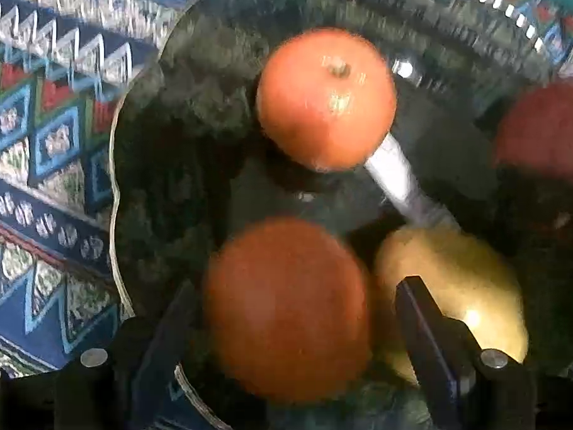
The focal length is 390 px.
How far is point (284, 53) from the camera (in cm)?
15.3
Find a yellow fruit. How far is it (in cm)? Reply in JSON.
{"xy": [468, 279], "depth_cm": 13.3}
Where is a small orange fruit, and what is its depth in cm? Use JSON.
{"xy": [325, 92], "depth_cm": 14.8}
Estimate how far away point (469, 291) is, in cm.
12.9
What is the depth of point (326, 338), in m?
0.109
